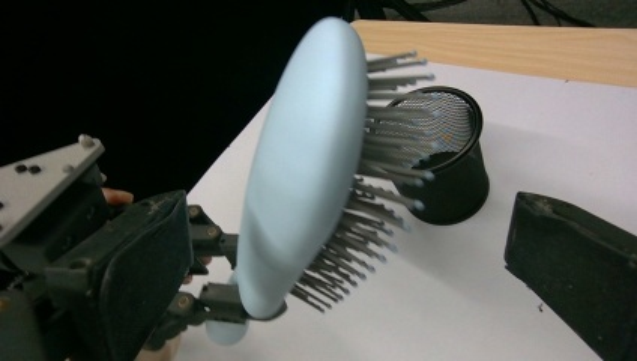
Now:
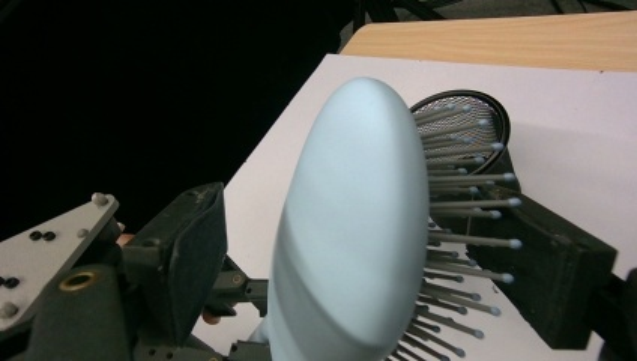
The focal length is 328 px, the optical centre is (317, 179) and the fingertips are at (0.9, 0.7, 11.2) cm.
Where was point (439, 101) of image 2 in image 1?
[419, 95]
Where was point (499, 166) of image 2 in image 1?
[469, 159]
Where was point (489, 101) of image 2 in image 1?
[465, 98]
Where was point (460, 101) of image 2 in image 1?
[439, 96]
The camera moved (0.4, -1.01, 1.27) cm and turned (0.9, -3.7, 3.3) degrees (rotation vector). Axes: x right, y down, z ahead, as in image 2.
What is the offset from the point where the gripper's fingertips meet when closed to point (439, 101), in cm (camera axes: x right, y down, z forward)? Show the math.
Match in image 1: (419, 95)
Lens distortion: small
Corrected for the turn = (419, 95) rotated by (-0.9, 3.7, -3.3) degrees = (437, 92)
Parallax in y = 92 − 101 = -9 px, too small to triangulate
Depth ≈ 26.5 cm
Right of the camera = (x − centre x) × depth ÷ focal length = (439 − 317) × 26.5 ÷ 328 = 9.9 cm
Down from the camera = (y − centre y) × depth ÷ focal length = (101 − 179) × 26.5 ÷ 328 = -6.3 cm
From the fingertips = (right, down, depth) − fingertips = (9.9, -6.3, 26.5) − (0.9, 0.7, 11.2) = (9.0, -7.0, 15.3) cm
Between the fingers? no
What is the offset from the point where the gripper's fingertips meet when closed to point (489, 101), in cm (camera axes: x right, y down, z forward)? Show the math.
Match in image 1: (465, 98)
Lens distortion: small
Corrected for the turn = (465, 98) rotated by (-0.9, 3.7, -3.3) degrees = (486, 92)
Parallax in y = 92 − 101 = -9 px, too small to triangulate
Depth ≈ 23.6 cm
Right of the camera = (x − centre x) × depth ÷ focal length = (489 − 317) × 23.6 ÷ 328 = 12.4 cm
Down from the camera = (y − centre y) × depth ÷ focal length = (101 − 179) × 23.6 ÷ 328 = -5.6 cm
From the fingertips = (right, down, depth) − fingertips = (12.4, -5.6, 23.6) − (0.9, 0.7, 11.2) = (11.5, -6.3, 12.4) cm
Between the fingers? no
